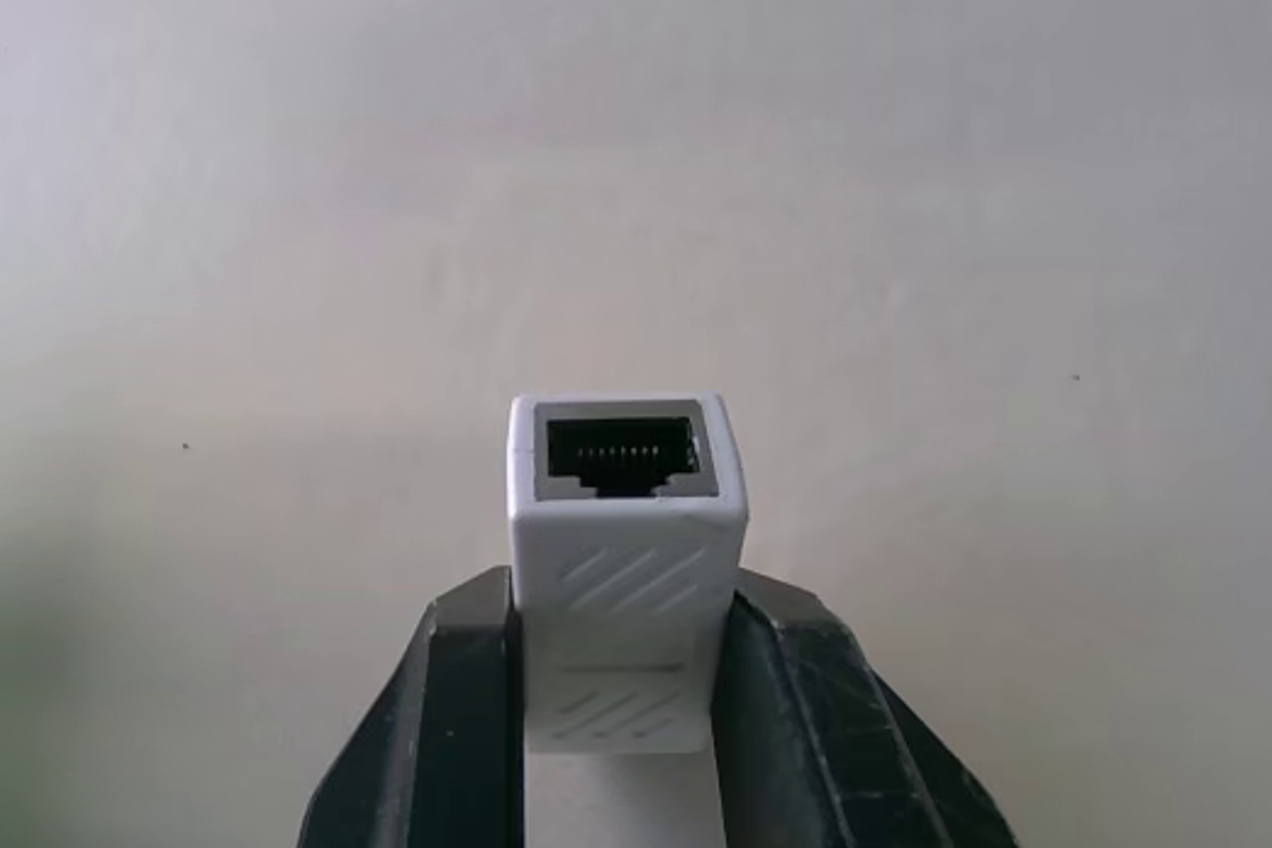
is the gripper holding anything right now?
yes, it's holding a white ethernet-style coupler.

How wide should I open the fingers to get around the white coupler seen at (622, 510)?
2.0 cm

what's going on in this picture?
a white plastic network coupler with its port facing up is held between two dark gripper fingers in front of a plain pale surface.

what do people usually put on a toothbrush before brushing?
toothpaste

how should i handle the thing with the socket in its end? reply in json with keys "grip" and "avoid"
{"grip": "hold it gently by its flat sides", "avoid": "poking or touching the metal contacts inside the opening"}

